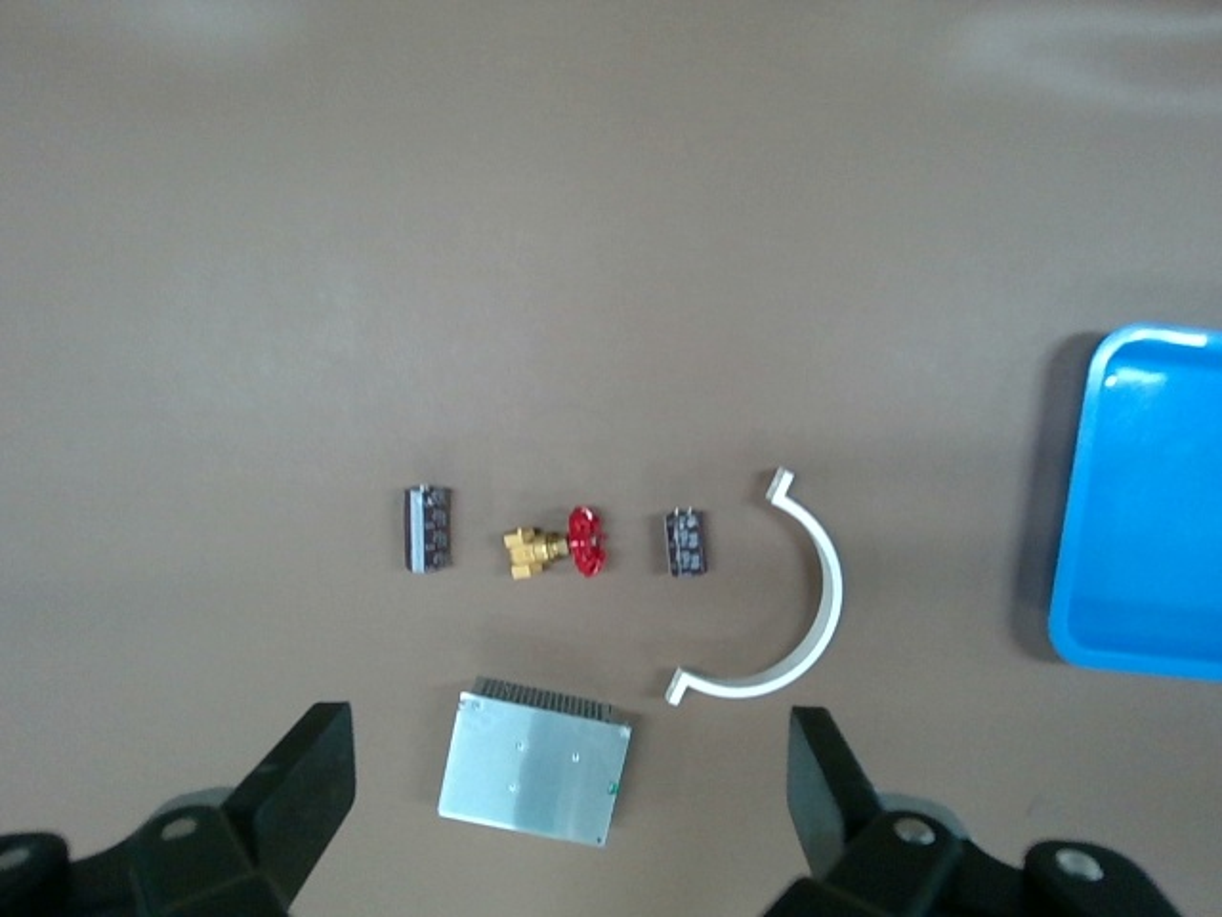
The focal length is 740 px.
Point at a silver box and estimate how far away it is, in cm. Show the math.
Position in the image: (537, 755)
Edge pixels: (450, 744), (619, 778)
Span in pixels = sqrt((619 - 450)^2 + (778 - 744)^2) = 172 px
Actual span: about 12.8 cm
Distance from the camera = focal length * actual span / span in pixels = 740 * 12.8 / 172 = 55.1 cm
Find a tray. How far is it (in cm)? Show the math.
Position in the image: (1138, 564)
Edge pixels: (1136, 325), (1136, 671)
Span in pixels = 671 - 325 = 346 px
Actual span: about 26.4 cm
Distance from the camera = focal length * actual span / span in pixels = 740 * 26.4 / 346 = 56.5 cm
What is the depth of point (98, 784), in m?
0.584
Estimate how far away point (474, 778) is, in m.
0.552
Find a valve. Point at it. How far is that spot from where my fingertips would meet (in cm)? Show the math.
Where the fingertips would meet: pixel (570, 746), depth: about 16.4 cm
Valve: pixel (531, 549), depth: about 55.1 cm
Ahead = object depth - fingertip depth = 55.1 - 16.4 = 38.7 cm
Right of the fingertips: about -5.3 cm
Down from the fingertips: about -0.1 cm
Distance = sqrt(ahead^2 + right^2 + down^2) = sqrt(38.7^2 + (-5.3)^2 + (-0.1)^2) = 39.1 cm
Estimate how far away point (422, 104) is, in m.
0.549
